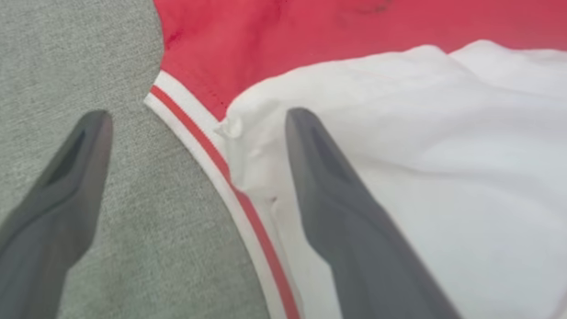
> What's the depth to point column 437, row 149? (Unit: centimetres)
approximately 14.6 cm
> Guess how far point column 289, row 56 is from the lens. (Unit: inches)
approximately 7.1 in
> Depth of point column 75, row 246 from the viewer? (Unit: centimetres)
approximately 8.4 cm
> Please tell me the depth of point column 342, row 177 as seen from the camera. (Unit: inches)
approximately 3.4 in
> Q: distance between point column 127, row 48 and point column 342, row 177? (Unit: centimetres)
approximately 13.7 cm
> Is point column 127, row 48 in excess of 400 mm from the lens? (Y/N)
N
